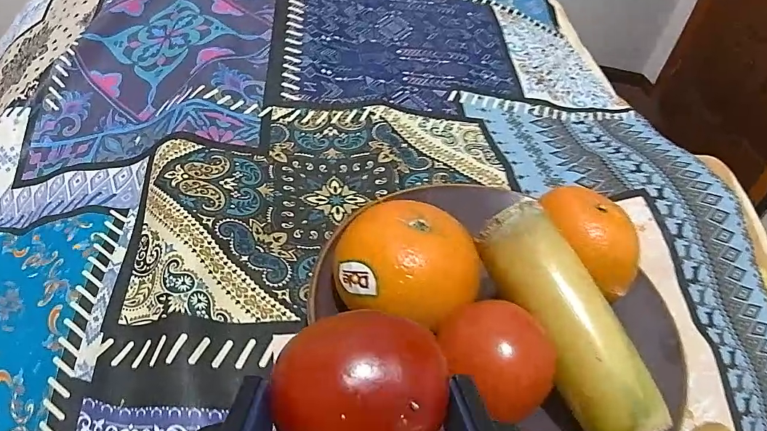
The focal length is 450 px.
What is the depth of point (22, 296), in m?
0.186
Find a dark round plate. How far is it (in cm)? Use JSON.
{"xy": [550, 428], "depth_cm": 17.2}
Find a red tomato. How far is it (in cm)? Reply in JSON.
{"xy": [360, 382], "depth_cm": 10.0}
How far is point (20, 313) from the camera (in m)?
0.178
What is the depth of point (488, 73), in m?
0.358
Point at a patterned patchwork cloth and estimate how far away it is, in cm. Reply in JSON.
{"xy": [78, 232], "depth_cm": 21.1}
